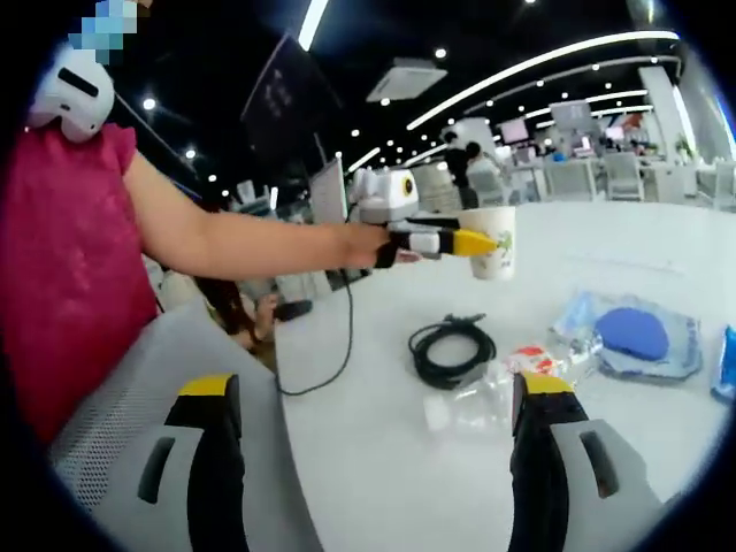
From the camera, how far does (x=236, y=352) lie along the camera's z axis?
1.054ft

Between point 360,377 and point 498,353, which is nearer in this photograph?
point 498,353

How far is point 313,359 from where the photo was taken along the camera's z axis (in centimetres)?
37.9

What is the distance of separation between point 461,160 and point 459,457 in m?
3.596

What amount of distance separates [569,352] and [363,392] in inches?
9.74

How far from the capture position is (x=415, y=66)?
2265mm

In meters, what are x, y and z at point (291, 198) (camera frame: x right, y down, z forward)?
(-1.583, -1.421, 4.410)

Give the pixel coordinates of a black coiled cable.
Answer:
(451, 349)

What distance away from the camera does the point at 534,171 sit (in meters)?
2.742

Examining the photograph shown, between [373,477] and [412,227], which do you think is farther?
[412,227]

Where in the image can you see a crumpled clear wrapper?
(477, 405)

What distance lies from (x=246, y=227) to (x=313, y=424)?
26.1cm

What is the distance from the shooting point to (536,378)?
8.3cm

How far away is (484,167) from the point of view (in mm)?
2474

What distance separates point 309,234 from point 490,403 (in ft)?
0.965

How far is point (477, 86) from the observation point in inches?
125.50

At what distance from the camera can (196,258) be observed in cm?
26.2

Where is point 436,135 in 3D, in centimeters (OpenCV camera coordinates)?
(136.1, -294.2, 455.8)
